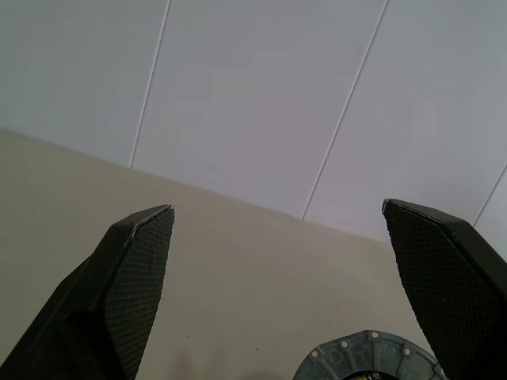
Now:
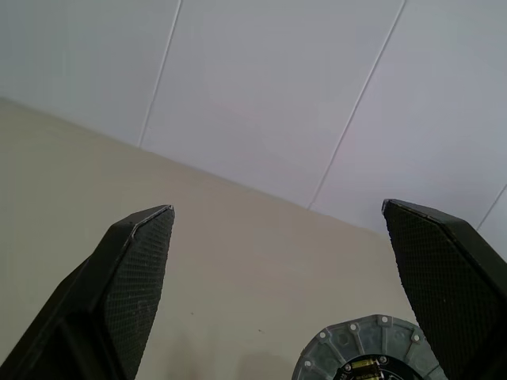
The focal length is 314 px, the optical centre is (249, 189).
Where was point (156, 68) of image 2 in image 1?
[135, 71]
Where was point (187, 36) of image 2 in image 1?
[164, 36]
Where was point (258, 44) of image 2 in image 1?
[237, 40]
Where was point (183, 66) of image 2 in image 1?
[162, 67]
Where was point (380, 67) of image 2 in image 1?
[362, 55]
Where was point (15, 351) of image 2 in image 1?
on the gripper
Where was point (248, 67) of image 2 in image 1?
[228, 64]
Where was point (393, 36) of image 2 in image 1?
[372, 22]
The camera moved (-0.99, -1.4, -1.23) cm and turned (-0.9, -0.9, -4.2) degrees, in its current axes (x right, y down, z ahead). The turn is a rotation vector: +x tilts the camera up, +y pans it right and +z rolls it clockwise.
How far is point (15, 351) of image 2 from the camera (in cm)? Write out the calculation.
Match in image 1: it moves with the camera, so can't triangulate
Depth ~ 5.4 cm
